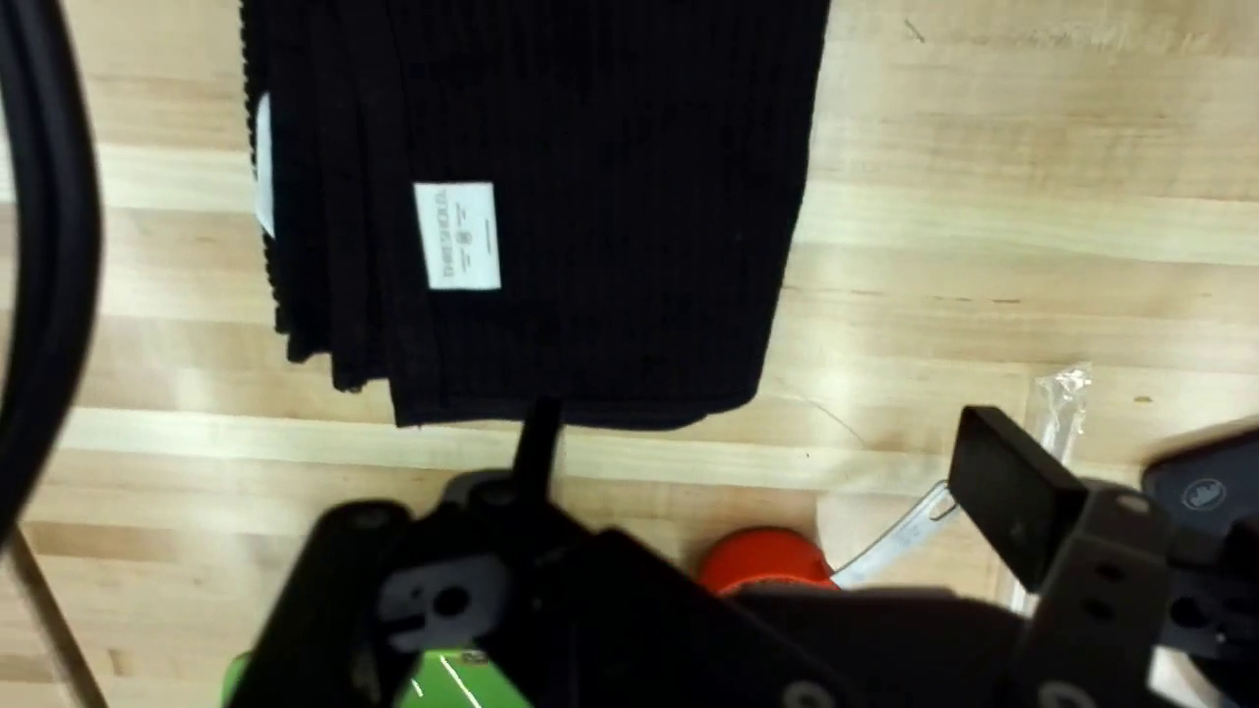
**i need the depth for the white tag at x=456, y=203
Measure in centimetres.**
approximately 26.4 centimetres

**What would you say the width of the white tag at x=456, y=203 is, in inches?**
approximately 1.1 inches

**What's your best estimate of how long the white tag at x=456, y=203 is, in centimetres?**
approximately 4.0 centimetres

